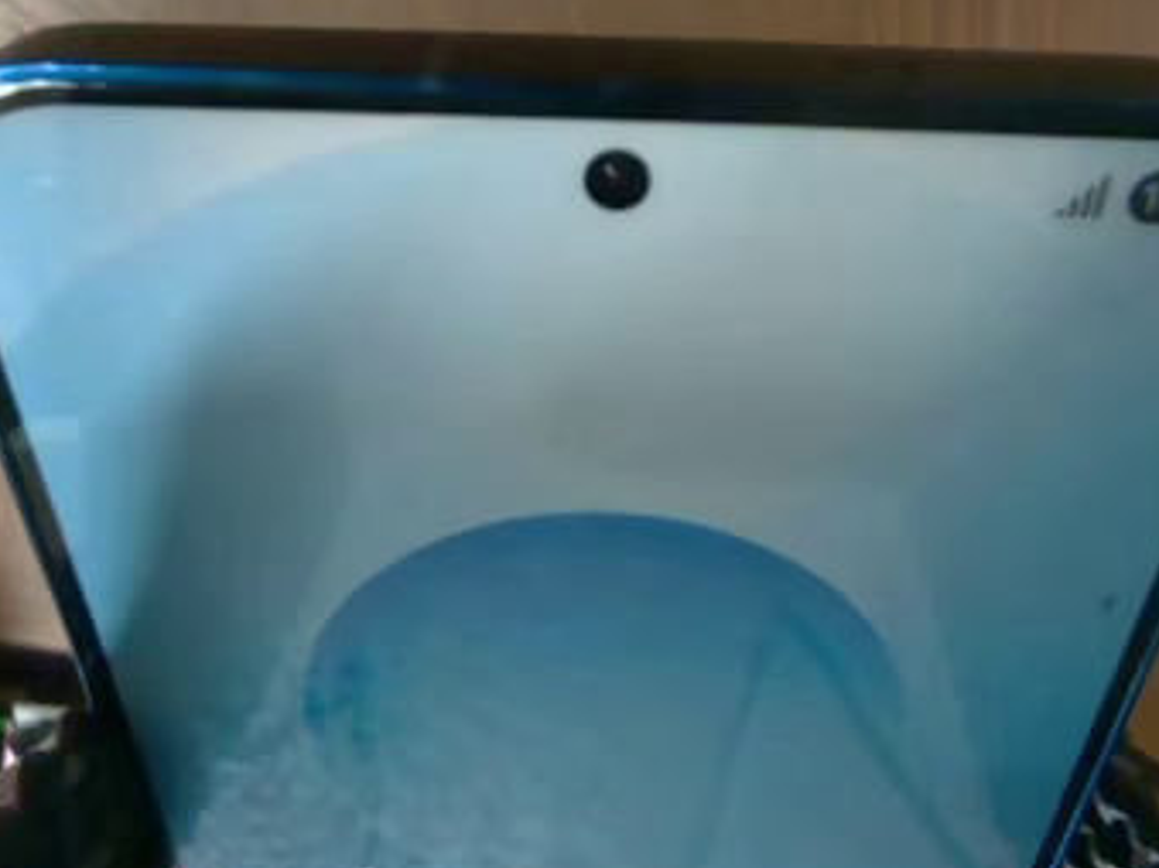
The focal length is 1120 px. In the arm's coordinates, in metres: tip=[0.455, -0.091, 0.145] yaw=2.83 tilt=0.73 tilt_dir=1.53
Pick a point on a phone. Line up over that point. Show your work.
Phone: at (620, 401)
Spot straight below the gripper: (617, 780)
Error right in the picture ≈ 0.004 m
Error up in the picture ≈ 0.041 m
Picture right, in the arm's axes = (cos(yaw), sin(yaw)) = (cos(2.83), sin(2.83)) = (-0.952, 0.307)
Picture up, in the arm's axes = (-sin(yaw), cos(yaw)) = (-0.307, -0.952)
Move = error right * picture right + error up * picture up = 0.004 * (-0.952, 0.307) + 0.041 * (-0.307, -0.952) = (-0.016, -0.038) m
New position = tip + move = (0.455, -0.091) + (-0.016, -0.038) = (0.439, -0.129) m
Length of the move = sqrt((-0.016)^2 + (-0.038)^2) = 0.041 m
Lined up before the move (within 0.02 m)? 0.041 >= 0.02, so no
